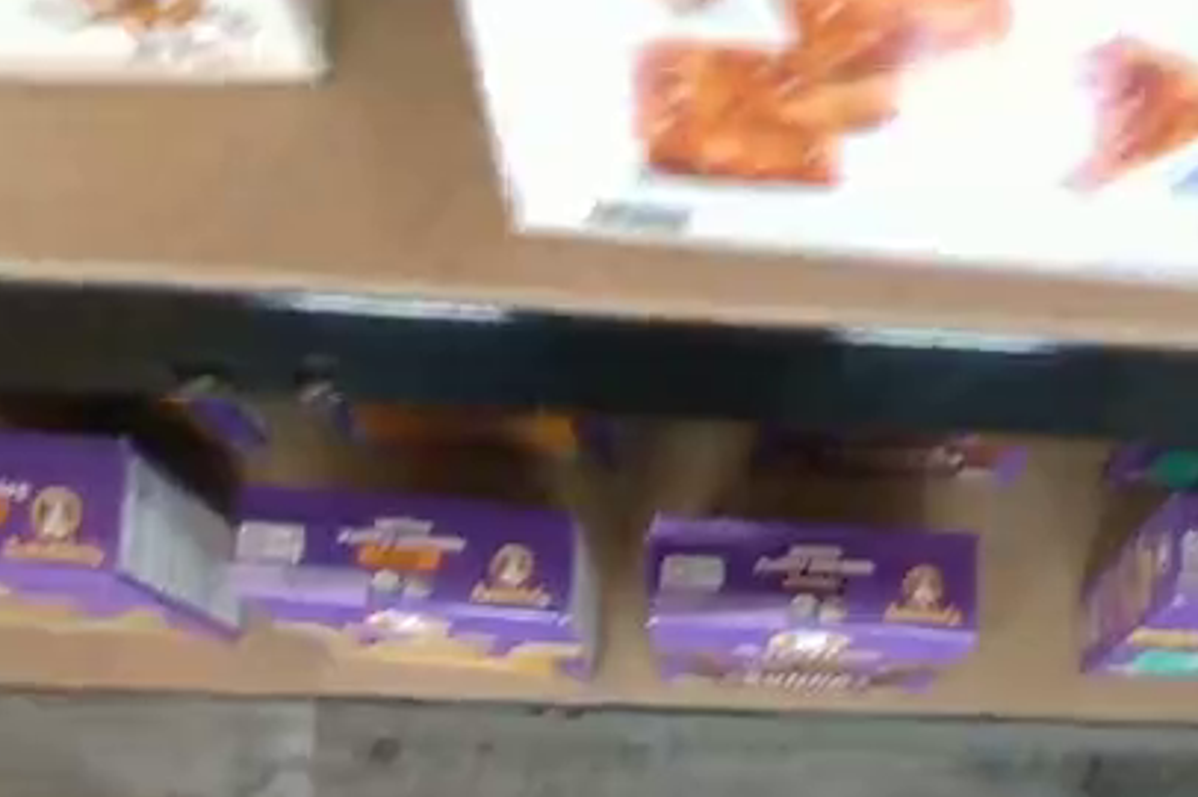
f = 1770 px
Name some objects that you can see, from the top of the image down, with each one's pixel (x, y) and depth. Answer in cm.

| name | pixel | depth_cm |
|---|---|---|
| purple snack box | [783, 450] | 91.3 |
| purple snack box | [417, 580] | 73.2 |
| purple snack box | [730, 600] | 74.3 |

